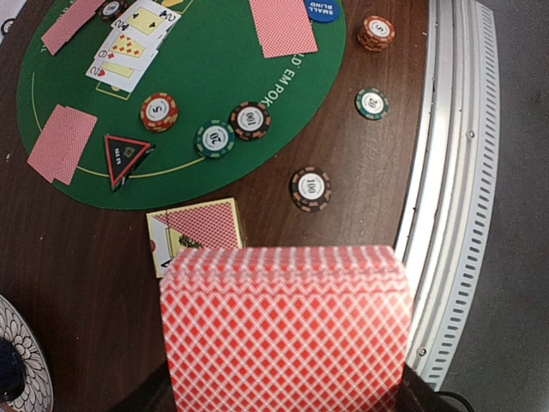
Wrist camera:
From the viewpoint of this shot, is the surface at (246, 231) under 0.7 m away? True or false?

true

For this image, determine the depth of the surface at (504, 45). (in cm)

32 cm

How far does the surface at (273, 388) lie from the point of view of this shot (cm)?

7 cm

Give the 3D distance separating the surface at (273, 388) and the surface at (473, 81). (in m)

0.43 m

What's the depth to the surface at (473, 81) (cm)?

31 cm

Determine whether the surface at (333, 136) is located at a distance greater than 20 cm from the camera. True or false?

true

